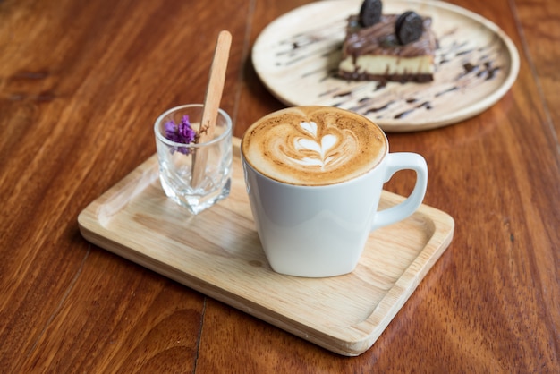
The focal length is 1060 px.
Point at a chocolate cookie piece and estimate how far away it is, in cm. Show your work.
Location: (408, 27)
Opposite edges: (403, 44), (413, 12)
Span in the image = sqrt((413 - 403)^2 + (44 - 12)^2) = 34 px
Actual span: about 2.9 cm
Distance = focal length * actual span / span in the image = 1060 * 2.9 / 34 = 90.4 cm
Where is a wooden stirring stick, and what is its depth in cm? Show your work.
Location: (212, 104)
Opposite edges: (194, 186), (226, 30)
Span in the image = sqrt((226 - 194)^2 + (186 - 30)^2) = 159 px
Actual span: about 11.1 cm
Distance = focal length * actual span / span in the image = 1060 * 11.1 / 159 = 74.0 cm
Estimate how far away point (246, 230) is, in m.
0.747
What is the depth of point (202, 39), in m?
1.013
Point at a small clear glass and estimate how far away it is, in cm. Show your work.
Location: (187, 156)
Opposite edges: (188, 105), (200, 211)
Span in the image = sqrt((200 - 188)^2 + (211 - 105)^2) = 107 px
Actual span: about 7.8 cm
Distance = focal length * actual span / span in the image = 1060 * 7.8 / 107 = 77.3 cm
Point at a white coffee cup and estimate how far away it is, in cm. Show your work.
Location: (322, 205)
Opposite edges: (241, 158), (397, 221)
Span in the image = sqrt((397 - 241)^2 + (221 - 158)^2) = 168 px
Actual span: about 10.7 cm
Distance = focal length * actual span / span in the image = 1060 * 10.7 / 168 = 67.5 cm
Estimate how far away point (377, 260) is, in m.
0.717
